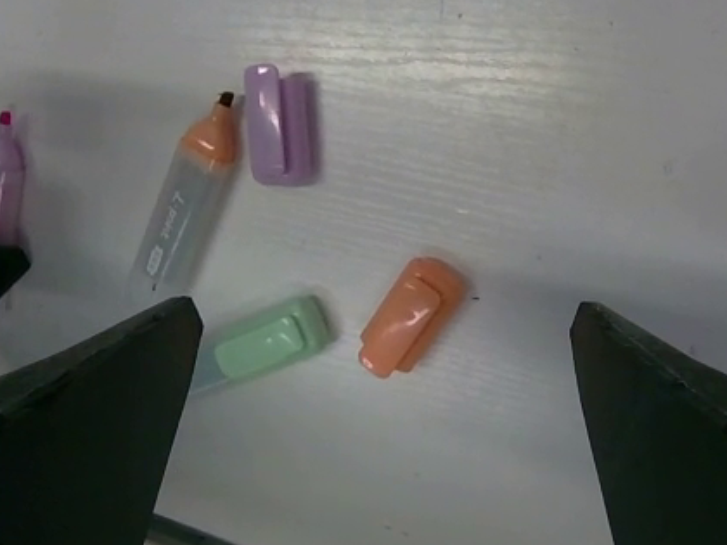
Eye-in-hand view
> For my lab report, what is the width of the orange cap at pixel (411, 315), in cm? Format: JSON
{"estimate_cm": 2.4}
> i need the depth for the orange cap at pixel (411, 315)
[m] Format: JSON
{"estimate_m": 0.244}
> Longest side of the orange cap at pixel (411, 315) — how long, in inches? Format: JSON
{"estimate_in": 1.9}
